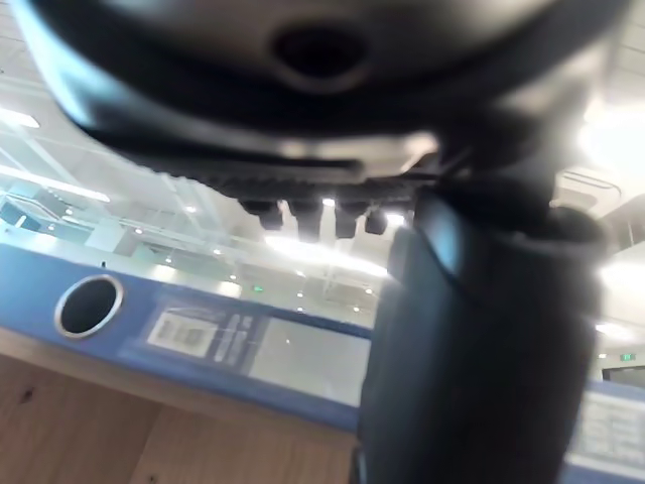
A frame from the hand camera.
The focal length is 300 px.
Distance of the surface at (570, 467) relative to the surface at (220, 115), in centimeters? About 22.8 centimeters apart.
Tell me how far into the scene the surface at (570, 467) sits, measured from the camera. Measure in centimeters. About 16.0 centimeters.
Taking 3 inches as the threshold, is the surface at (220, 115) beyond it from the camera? No.
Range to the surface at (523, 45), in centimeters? It's roughly 4.2 centimeters from the lens.
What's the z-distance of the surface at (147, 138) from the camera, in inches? 2.0 inches or so.
